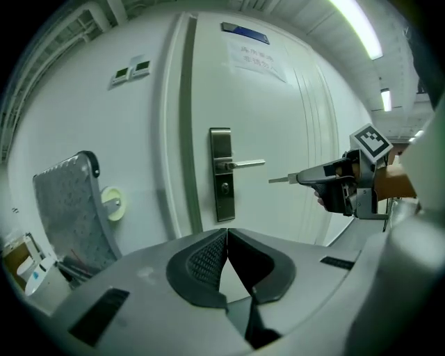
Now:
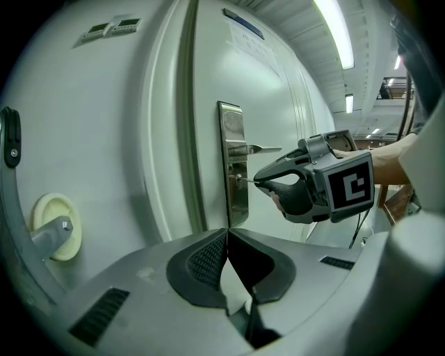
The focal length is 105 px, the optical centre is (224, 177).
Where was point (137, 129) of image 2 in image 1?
[159, 153]
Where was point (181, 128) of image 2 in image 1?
[185, 151]
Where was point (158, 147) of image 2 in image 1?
[171, 164]
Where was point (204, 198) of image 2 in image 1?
[198, 197]
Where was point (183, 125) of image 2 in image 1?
[186, 149]
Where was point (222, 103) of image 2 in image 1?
[212, 129]
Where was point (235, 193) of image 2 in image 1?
[222, 196]
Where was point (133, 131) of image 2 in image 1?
[157, 154]
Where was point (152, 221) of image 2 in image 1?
[167, 207]
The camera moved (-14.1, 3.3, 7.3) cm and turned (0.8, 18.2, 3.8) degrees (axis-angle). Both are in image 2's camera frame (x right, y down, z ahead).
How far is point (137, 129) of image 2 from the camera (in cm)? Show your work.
Match in image 1: (159, 153)
Lens distortion: too large to triangulate
Estimated depth ≈ 15.7 cm
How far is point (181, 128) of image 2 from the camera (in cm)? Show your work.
Match in image 1: (185, 151)
Lens distortion: too large to triangulate
Estimated depth ≈ 19.8 cm
